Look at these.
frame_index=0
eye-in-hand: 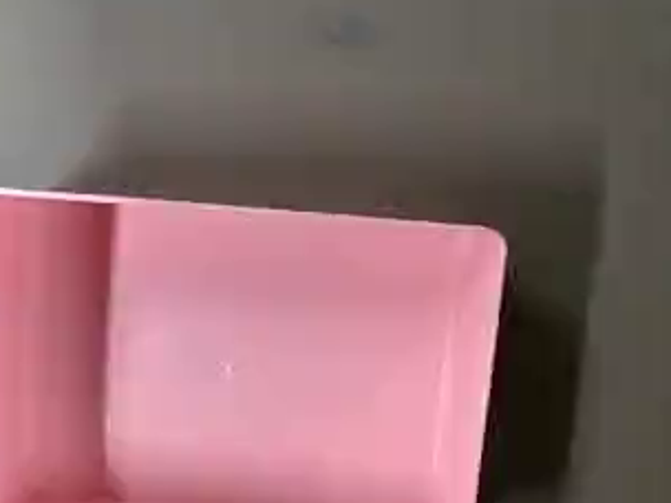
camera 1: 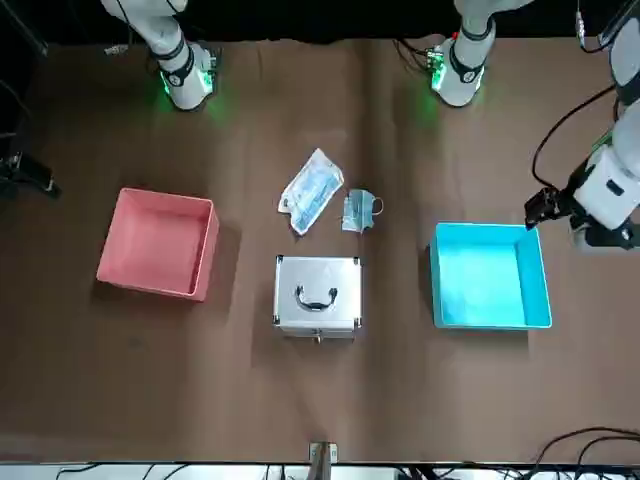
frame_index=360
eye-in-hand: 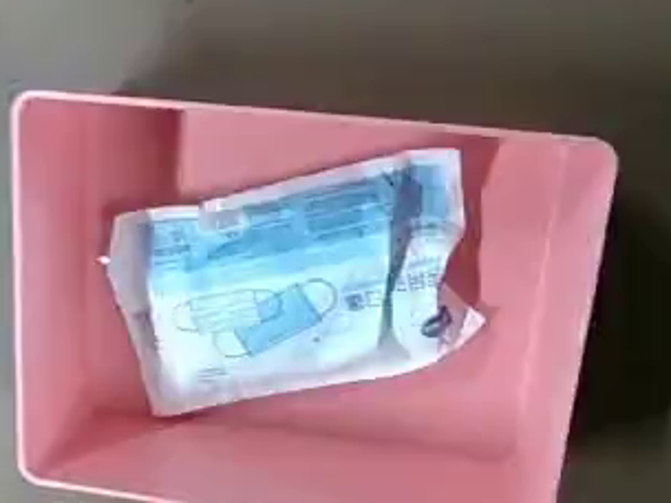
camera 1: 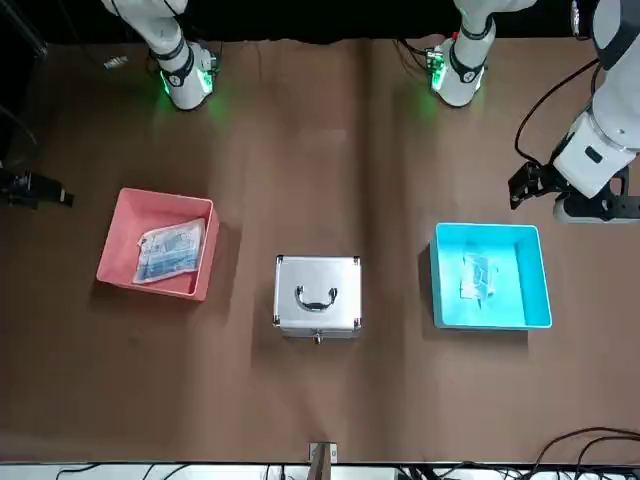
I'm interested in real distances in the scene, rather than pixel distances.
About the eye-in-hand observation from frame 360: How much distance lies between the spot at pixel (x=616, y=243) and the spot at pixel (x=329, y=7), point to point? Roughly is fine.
~23 centimeters

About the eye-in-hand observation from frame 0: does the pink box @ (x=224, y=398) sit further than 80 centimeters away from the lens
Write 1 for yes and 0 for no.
0

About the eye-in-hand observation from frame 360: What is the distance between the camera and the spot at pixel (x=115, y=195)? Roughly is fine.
I'd estimate 56 centimeters.

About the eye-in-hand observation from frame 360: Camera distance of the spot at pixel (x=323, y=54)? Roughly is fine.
The camera is 54 centimeters from the spot at pixel (x=323, y=54).

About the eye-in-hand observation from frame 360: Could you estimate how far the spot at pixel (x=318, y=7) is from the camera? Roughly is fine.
Approximately 53 centimeters.

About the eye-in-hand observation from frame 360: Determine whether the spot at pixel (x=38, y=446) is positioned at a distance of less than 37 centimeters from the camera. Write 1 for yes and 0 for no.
0

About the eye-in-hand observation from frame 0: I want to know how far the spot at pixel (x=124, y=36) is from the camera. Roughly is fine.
I'd estimate 58 centimeters.

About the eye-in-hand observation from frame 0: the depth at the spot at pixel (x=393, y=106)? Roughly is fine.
It's roughly 59 centimeters from the lens.

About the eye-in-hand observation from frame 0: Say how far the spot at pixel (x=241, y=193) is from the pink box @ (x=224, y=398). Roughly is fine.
Around 15 centimeters.

